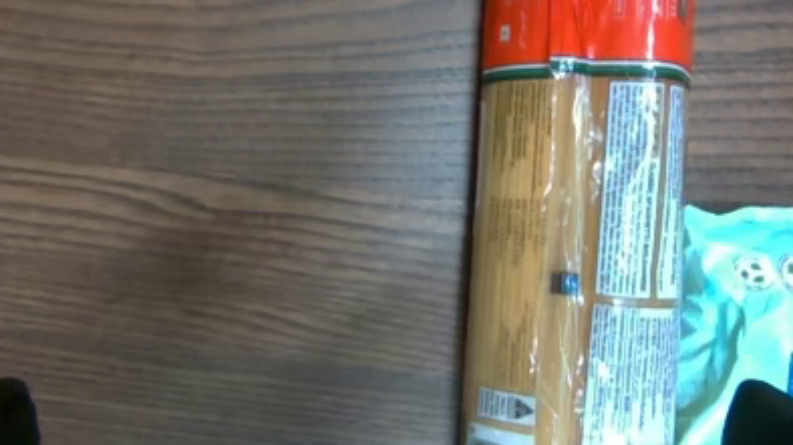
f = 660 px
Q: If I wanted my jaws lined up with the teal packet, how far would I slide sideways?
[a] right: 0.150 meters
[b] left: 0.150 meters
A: [a] right: 0.150 meters
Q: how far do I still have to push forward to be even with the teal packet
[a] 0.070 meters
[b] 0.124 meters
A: [b] 0.124 meters
